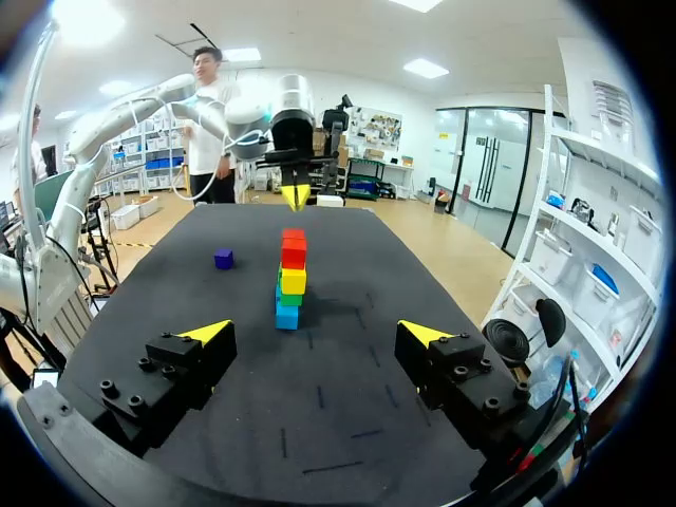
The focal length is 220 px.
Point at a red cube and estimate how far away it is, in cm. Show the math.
Location: (294, 248)
Edge pixels: (294, 239), (294, 268)
Apparent size = 268 - 239 = 29 px
True size ≈ 3.8 cm
Distance from the camera = focal length * true size / apparent size = 220 * 3.8 / 29 = 28.8 cm
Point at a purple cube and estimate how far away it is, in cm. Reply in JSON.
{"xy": [224, 258], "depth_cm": 40.7}
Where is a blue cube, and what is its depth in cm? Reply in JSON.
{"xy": [287, 314], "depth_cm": 29.4}
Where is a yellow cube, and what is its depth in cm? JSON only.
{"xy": [294, 279], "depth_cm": 28.0}
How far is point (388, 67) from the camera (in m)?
2.935
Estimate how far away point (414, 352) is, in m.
0.079
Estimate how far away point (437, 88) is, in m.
3.272
